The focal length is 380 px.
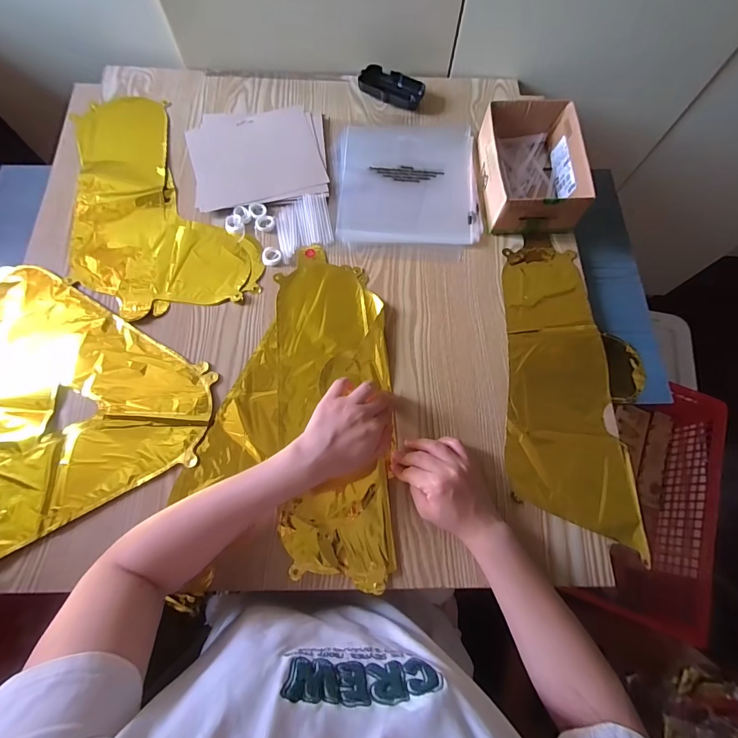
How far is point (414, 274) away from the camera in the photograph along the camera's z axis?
1.788 ft

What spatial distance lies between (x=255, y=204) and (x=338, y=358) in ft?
0.908

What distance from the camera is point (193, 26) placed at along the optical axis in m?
0.610

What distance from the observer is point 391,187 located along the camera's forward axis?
23.07 inches

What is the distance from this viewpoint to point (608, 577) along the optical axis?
426 mm

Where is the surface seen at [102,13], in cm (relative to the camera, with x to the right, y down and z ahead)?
(-66.0, -88.1, 93.1)

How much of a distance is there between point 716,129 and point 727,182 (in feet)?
0.539

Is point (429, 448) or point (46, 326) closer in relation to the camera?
point (429, 448)

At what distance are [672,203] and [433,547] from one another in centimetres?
149.9

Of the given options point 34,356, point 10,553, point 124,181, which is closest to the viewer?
point 10,553

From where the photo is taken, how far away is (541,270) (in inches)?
21.46

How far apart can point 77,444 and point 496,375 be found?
1.753 ft

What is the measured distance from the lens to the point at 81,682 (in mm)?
237

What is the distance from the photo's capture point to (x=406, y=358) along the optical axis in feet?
1.647

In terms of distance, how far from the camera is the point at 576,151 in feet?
1.782

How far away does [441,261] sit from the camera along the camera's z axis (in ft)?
1.810

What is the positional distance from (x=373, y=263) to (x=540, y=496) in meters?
0.380

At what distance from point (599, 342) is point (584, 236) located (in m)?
0.175

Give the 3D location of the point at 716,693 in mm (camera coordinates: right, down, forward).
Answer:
(626, 585, 678)

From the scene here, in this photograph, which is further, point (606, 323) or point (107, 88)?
point (107, 88)

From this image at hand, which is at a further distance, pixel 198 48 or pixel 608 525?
pixel 198 48

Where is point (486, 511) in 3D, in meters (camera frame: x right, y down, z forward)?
(0.127, 0.154, 0.405)

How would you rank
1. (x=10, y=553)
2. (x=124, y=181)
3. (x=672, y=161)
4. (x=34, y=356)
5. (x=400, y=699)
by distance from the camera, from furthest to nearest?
(x=672, y=161) > (x=124, y=181) > (x=34, y=356) > (x=10, y=553) > (x=400, y=699)
